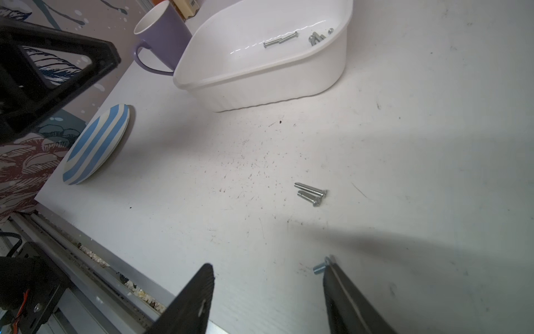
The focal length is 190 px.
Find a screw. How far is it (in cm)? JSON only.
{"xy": [321, 193], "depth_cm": 17.9}
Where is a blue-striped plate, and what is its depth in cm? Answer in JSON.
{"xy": [95, 144], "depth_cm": 43.9}
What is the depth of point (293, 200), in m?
0.189
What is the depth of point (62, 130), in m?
0.542
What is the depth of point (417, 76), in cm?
19.3
